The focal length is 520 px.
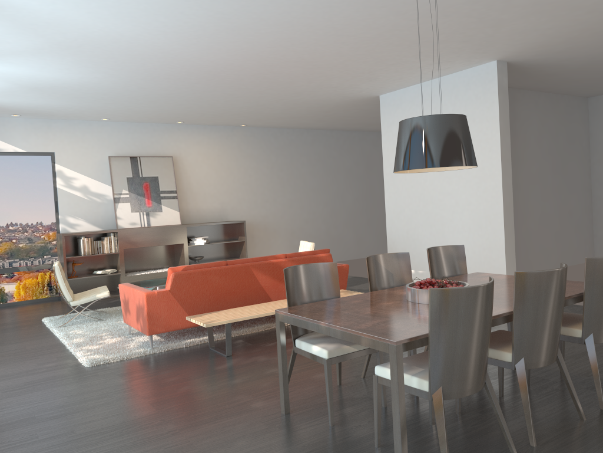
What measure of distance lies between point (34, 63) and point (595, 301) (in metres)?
5.89

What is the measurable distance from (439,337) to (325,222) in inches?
386

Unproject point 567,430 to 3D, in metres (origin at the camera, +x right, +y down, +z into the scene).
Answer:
(1.56, 1.23, 3.07)

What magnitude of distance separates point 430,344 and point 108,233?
7718mm

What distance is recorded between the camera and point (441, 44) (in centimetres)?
597

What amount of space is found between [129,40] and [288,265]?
2.92m

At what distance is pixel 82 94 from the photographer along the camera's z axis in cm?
740

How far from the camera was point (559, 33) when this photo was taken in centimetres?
580

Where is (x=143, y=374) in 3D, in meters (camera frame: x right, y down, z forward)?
(-1.39, 1.34, 4.62)

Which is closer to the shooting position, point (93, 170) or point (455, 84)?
point (455, 84)

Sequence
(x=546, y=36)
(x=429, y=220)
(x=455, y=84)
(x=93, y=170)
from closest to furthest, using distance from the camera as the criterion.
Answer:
(x=546, y=36) < (x=455, y=84) < (x=429, y=220) < (x=93, y=170)

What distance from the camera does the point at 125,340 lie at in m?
5.74

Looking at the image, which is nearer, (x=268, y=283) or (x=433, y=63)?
(x=268, y=283)

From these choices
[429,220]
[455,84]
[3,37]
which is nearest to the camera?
[3,37]

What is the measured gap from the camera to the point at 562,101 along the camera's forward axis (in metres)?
9.55

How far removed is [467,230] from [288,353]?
11.8 ft

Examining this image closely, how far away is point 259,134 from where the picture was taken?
449 inches

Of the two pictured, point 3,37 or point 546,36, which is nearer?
point 3,37

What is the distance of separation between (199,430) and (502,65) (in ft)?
19.4

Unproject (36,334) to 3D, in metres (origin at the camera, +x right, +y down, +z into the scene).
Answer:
(-3.27, 1.39, 6.46)

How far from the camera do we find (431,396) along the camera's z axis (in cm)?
265

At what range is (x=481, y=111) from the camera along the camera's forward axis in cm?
705

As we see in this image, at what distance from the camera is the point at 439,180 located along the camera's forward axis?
7.74m
